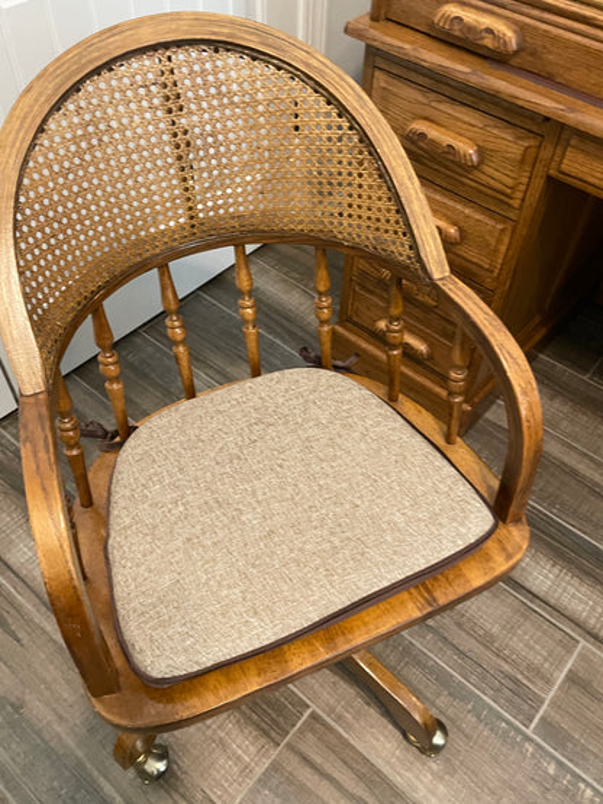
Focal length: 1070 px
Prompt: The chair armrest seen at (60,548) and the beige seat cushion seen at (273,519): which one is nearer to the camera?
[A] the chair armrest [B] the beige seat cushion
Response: [A]

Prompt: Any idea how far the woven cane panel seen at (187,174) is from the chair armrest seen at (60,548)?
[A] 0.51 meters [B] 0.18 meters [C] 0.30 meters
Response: [A]

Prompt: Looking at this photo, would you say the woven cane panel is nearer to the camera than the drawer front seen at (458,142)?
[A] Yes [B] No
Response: [A]

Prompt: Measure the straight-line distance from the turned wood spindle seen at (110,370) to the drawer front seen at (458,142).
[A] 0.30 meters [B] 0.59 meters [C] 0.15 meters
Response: [B]

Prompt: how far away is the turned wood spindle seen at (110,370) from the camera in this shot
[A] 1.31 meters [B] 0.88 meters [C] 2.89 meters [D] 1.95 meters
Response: [A]

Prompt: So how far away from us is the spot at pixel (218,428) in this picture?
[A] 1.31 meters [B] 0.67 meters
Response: [A]

